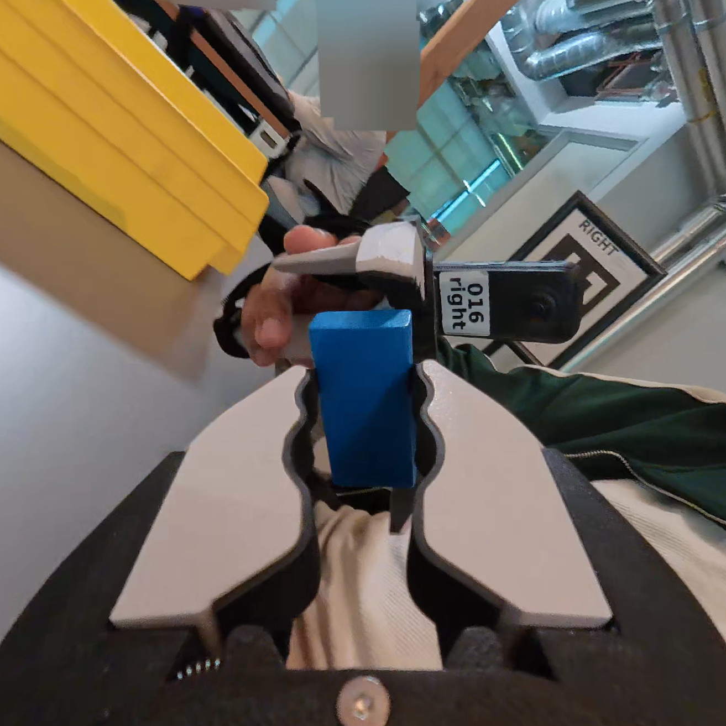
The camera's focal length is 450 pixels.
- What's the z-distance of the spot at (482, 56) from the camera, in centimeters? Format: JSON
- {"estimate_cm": 479.8}
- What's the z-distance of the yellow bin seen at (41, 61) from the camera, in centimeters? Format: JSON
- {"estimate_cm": 30.5}
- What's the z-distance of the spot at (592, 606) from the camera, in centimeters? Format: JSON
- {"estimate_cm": 6.0}
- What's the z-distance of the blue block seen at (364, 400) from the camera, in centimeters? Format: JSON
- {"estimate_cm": 13.7}
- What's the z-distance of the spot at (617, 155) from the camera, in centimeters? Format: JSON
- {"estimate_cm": 321.1}
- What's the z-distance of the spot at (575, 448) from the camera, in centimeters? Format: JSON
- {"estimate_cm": 39.2}
